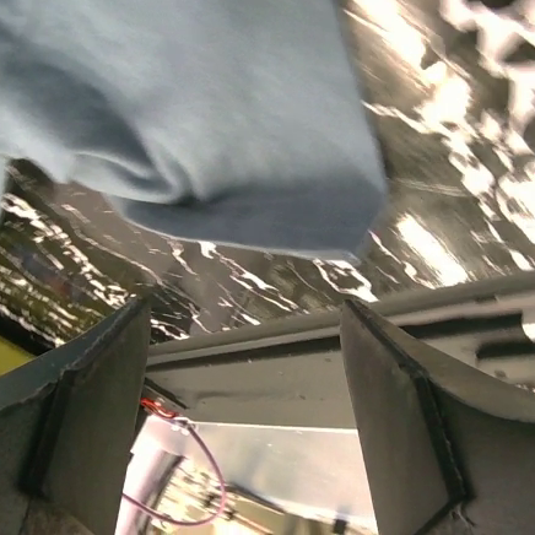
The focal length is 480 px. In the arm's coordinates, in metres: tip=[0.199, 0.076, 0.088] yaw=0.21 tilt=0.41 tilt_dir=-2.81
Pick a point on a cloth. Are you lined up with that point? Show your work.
Cloth: pixel (177, 81)
Spot straight below the gripper: (323, 148)
Error right in the image ≈ -0.063 m
Error up in the image ≈ 0.016 m
Image right, in the arm's axes = (cos(yaw), sin(yaw)) = (cos(0.21), sin(0.21)) = (0.978, 0.208)
Image up, in the arm's axes = (-sin(yaw), cos(yaw)) = (-0.208, 0.978)
Move = error right × image right + error up × image up = -0.063 × (0.978, 0.208) + 0.016 × (-0.208, 0.978) = (-0.065, 0.003) m
Goal = tip + move = (0.199, 0.076) + (-0.065, 0.003) = (0.134, 0.079) m
Length of the move = √((-0.065)² + 0.003²) = 0.065 m
Lined up (within 0.02 m)? 0.065 ≥ 0.02, so no
